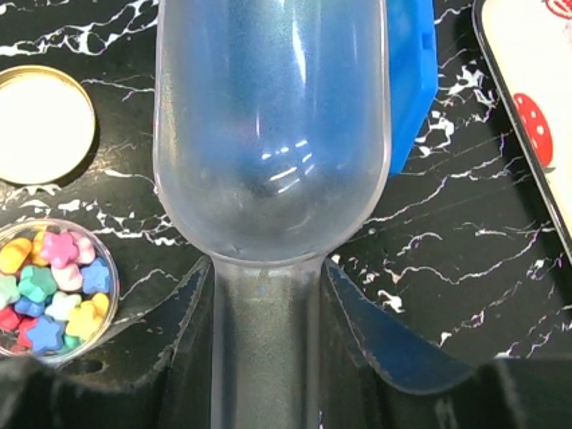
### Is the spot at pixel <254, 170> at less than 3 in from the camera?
no

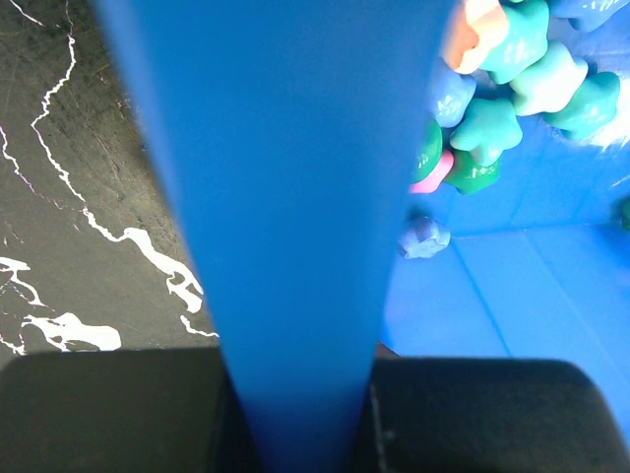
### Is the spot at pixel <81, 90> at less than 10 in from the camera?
yes

